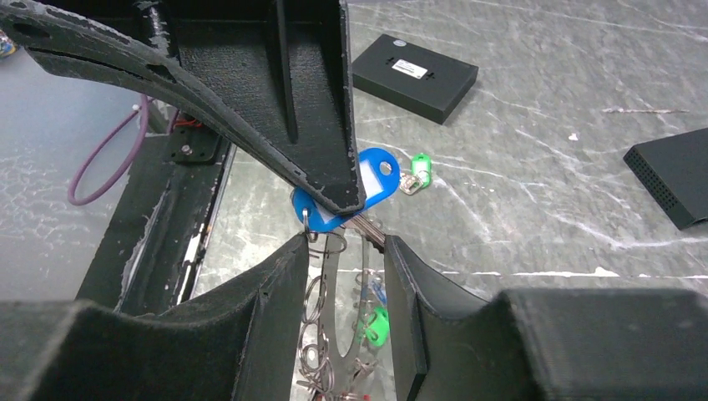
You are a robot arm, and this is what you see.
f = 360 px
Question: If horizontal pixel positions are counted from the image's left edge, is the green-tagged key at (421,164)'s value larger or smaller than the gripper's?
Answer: Larger.

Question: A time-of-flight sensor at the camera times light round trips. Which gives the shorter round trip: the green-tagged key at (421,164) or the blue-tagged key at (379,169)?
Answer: The blue-tagged key.

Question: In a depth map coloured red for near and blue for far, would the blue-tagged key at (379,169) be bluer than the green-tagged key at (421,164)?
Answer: No.

